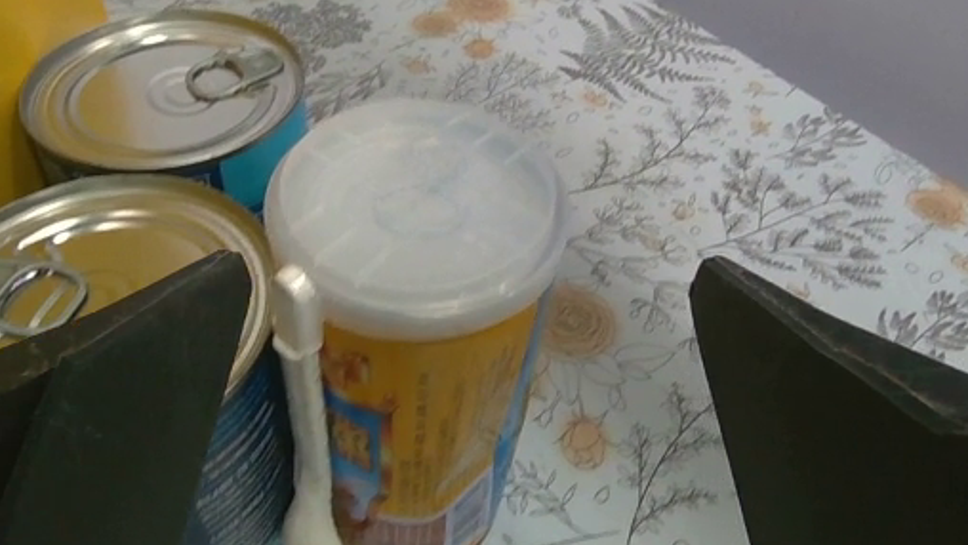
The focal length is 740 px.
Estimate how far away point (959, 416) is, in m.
0.075
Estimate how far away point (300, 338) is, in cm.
15.0
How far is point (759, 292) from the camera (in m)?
0.122
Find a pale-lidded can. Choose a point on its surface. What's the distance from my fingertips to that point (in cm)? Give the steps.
Where the fingertips would meet: pixel (461, 278), depth ≈ 14.9 cm
Pale-lidded can: pixel (191, 94), depth ≈ 24.0 cm
Ahead = object depth − fingertip depth = 24.0 − 14.9 = 9.1 cm
Right of the fingertips ≈ -9.0 cm
Down from the fingertips ≈ -4.8 cm
Total distance = √(ahead² + right² + down²) = √(9.1² + (-9.0)² + (-4.8)²) = 13.7 cm
